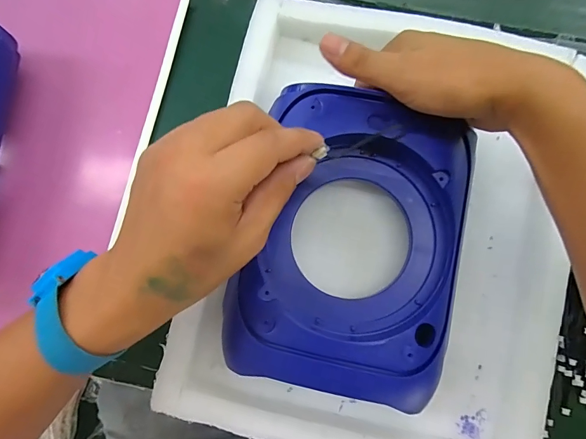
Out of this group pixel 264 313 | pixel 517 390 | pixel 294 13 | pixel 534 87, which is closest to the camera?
pixel 534 87

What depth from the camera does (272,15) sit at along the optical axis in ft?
1.035

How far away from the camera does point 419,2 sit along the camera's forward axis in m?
0.372

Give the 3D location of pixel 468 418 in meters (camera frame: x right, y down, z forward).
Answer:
(0.141, 0.160, 0.293)

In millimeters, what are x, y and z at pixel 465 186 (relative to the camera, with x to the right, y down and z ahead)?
(131, -25, 278)

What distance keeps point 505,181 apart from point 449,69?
0.446 feet

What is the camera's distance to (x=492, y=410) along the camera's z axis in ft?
0.966

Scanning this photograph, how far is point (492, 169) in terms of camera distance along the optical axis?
12.19 inches

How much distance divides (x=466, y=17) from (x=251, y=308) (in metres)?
0.354

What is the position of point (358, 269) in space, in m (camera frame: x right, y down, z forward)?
(0.055, 0.043, 0.308)

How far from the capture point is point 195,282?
0.632ft

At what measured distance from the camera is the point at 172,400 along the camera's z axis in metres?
0.271

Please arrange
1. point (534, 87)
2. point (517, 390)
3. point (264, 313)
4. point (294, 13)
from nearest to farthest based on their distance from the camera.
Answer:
point (534, 87) < point (264, 313) < point (517, 390) < point (294, 13)

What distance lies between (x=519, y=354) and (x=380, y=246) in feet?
0.447

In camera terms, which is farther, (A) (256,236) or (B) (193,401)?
(B) (193,401)

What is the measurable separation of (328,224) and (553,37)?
297 mm

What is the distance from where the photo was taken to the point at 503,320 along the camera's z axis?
30.2cm

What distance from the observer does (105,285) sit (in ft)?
0.648

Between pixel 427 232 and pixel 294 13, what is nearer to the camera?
pixel 427 232

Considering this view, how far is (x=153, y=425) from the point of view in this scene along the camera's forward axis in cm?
40.8

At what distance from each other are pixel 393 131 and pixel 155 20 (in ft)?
0.864

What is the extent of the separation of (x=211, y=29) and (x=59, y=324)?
0.299m

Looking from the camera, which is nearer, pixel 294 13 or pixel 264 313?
pixel 264 313
